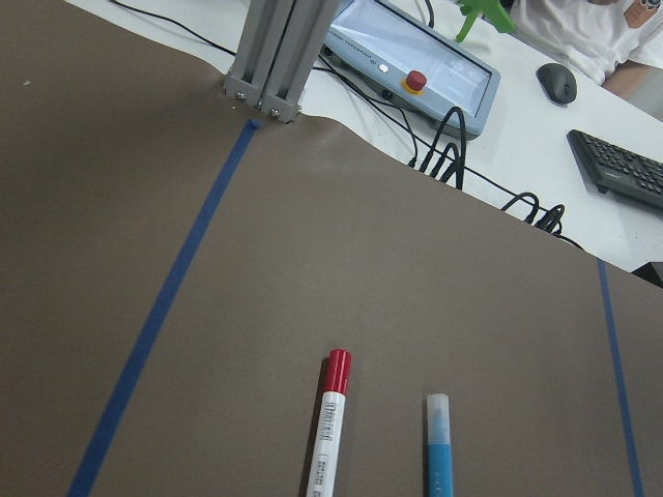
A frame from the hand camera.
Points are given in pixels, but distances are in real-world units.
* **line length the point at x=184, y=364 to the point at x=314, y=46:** 26 centimetres
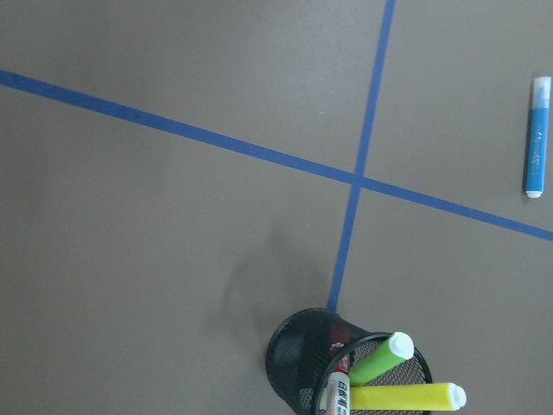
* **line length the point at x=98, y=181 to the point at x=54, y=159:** 3 centimetres
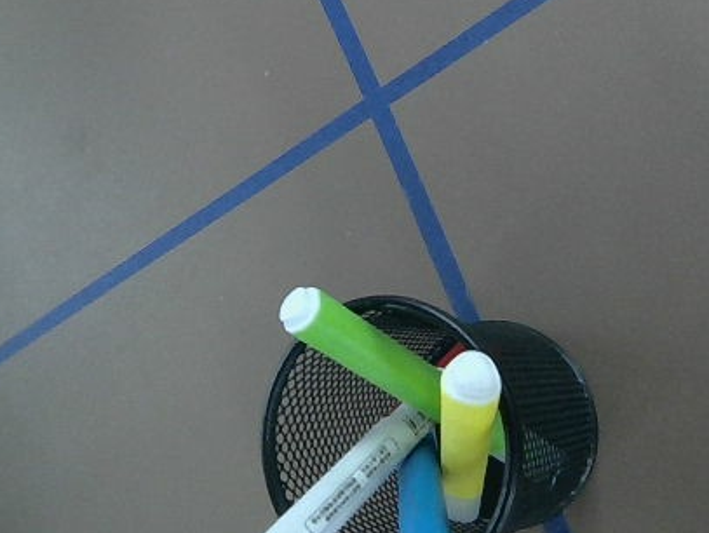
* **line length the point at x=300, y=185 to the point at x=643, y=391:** 18 centimetres
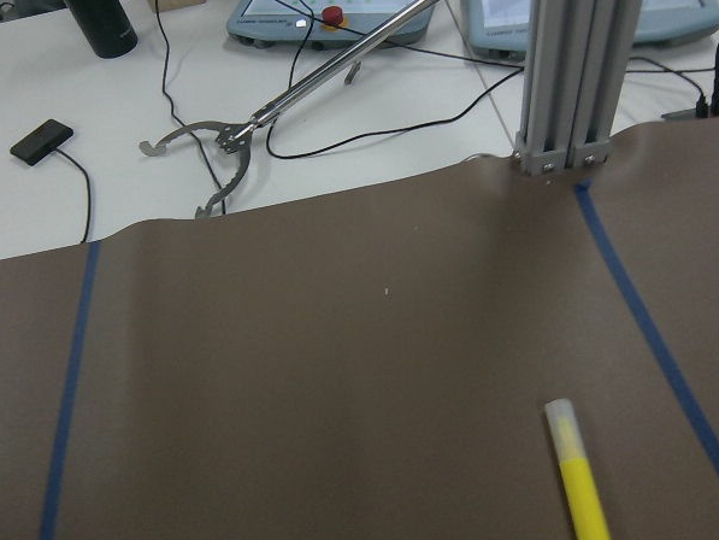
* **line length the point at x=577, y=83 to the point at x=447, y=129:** 28 centimetres
